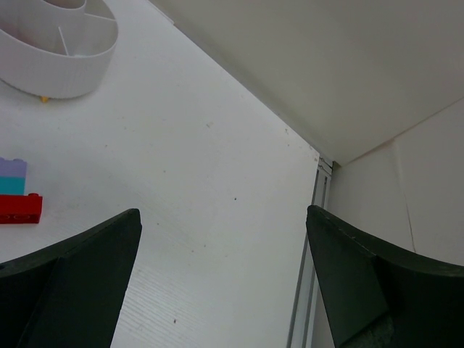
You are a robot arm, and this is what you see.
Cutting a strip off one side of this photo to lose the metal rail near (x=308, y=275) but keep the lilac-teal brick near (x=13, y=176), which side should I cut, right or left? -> Right
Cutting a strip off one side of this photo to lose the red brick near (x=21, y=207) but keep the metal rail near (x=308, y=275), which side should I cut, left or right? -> Left
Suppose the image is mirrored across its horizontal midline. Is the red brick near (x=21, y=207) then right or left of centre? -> Left
